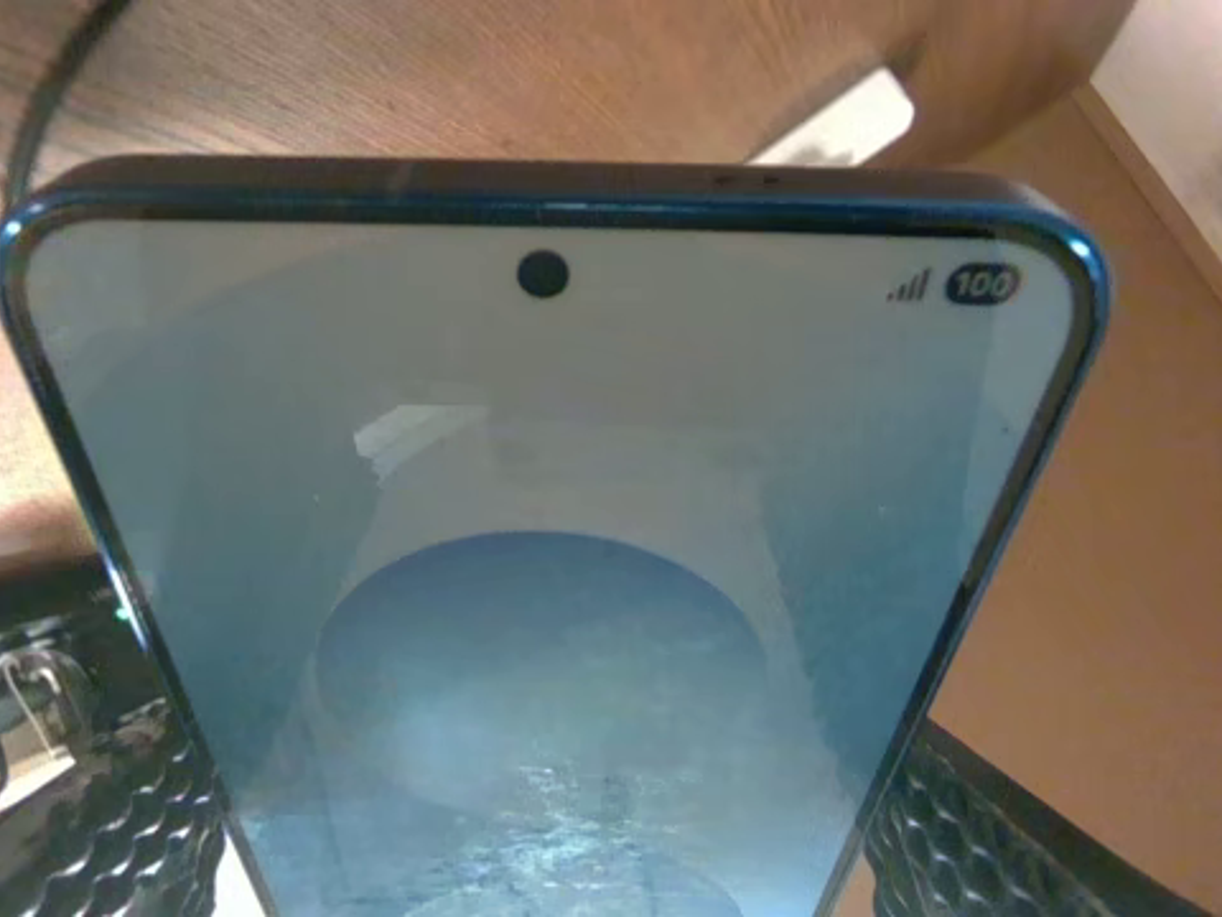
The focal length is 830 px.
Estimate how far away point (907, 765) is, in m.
0.087
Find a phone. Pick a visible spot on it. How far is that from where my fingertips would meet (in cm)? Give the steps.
Where the fingertips would meet: at (554, 752), depth ≈ 9.5 cm
Phone: at (551, 444), depth ≈ 6.5 cm
Forward = object depth − fingertip depth = 6.5 − 9.5 = -3.0 cm
Right of the fingertips ≈ 0.0 cm
Down from the fingertips ≈ -3.5 cm
Total distance = √(forward² + right² + down²) = √((-3.0)² + 0.0² + (-3.5)²) = 4.6 cm
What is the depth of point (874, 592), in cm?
7.4
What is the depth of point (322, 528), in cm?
7.1
